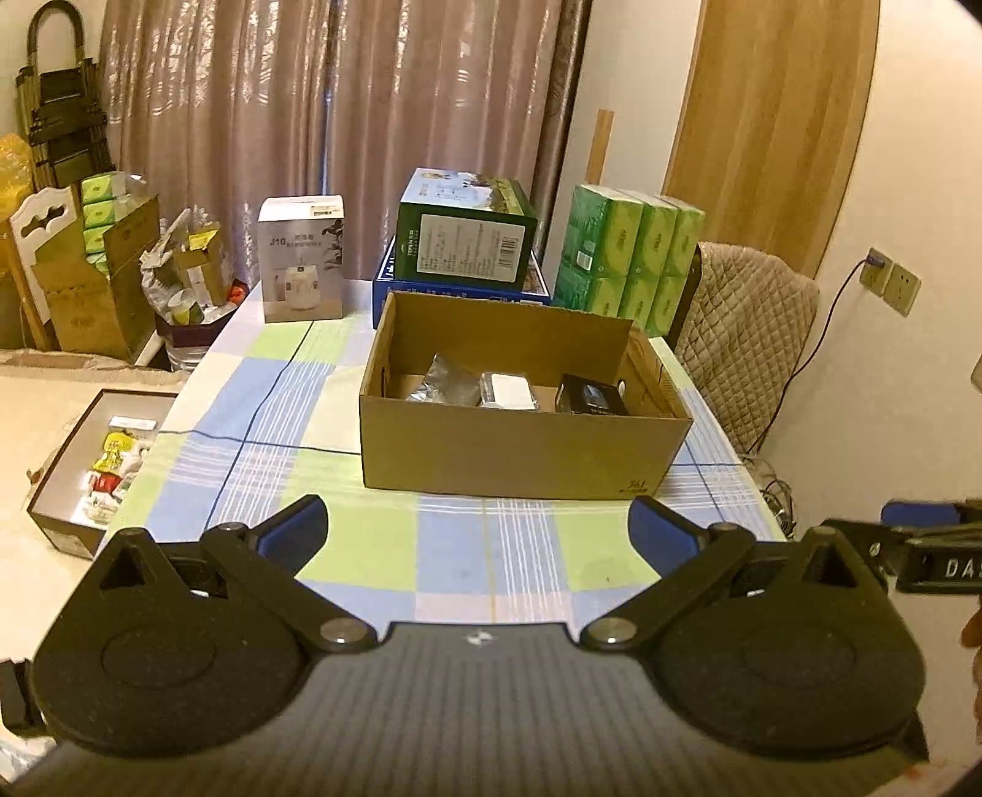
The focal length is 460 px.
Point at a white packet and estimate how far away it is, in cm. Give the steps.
Pixel: (510, 390)
Endpoints: (480, 390), (533, 392)
Apparent span = sqrt((533 - 480)^2 + (392 - 390)^2) = 53 px
Actual span ≈ 7.2 cm
Distance from the camera = focal length * actual span / apparent span = 460 * 7.2 / 53 = 62.5 cm
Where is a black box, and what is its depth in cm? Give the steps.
Pixel: (593, 396)
Endpoints: (557, 392), (622, 399)
Apparent span = sqrt((622 - 557)^2 + (399 - 392)^2) = 65 px
Actual span ≈ 8.6 cm
Distance from the camera = focal length * actual span / apparent span = 460 * 8.6 / 65 = 60.9 cm
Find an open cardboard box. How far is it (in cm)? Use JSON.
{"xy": [522, 454], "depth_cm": 44.4}
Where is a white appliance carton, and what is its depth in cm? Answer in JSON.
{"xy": [301, 258], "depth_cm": 64.5}
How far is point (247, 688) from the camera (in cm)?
4.4
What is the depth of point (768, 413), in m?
1.02
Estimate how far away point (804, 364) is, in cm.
92.5
